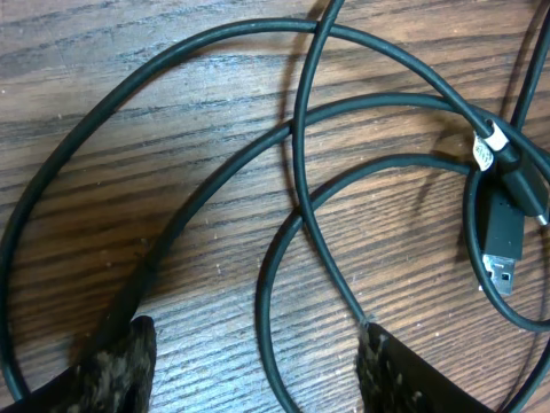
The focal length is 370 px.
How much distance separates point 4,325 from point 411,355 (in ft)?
0.337

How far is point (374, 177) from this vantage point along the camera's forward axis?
5.02 inches

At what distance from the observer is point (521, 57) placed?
0.141m

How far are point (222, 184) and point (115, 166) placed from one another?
0.030 m

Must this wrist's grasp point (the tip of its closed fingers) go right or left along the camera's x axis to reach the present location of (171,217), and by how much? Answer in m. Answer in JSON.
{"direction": "left", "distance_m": 0.026}

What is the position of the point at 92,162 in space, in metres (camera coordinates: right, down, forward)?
(-0.050, -0.012, 0.100)

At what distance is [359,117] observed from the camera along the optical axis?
0.123 m

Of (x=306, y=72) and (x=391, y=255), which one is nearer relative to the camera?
(x=306, y=72)

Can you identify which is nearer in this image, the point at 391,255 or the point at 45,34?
the point at 45,34

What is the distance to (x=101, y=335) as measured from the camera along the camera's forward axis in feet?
0.343

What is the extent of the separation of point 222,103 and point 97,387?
7.8 cm

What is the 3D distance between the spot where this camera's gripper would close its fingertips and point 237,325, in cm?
2.5

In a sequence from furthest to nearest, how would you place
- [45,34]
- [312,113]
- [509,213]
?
[509,213]
[312,113]
[45,34]

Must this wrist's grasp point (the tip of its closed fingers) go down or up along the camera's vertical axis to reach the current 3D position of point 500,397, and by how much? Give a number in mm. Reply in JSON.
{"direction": "down", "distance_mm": 47}

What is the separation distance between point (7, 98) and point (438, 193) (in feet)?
0.449

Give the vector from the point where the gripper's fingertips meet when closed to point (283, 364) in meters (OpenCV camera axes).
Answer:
(0.007, 0.019, 0.031)

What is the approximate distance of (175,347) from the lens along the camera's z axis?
0.113m

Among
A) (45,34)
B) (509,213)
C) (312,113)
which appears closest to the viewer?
(45,34)

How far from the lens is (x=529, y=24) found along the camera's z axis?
0.460 ft

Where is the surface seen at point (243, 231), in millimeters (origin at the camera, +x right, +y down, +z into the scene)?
(-10, 8, 115)

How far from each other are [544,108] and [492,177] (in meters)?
0.040

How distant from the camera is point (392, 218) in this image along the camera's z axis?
132 millimetres

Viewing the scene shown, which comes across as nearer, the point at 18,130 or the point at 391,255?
the point at 18,130

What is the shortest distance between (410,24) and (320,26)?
0.118 feet

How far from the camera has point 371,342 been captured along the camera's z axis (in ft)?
0.281

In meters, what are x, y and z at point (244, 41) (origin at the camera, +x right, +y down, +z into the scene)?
(-0.009, -0.048, 0.109)

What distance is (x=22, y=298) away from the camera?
0.322 ft
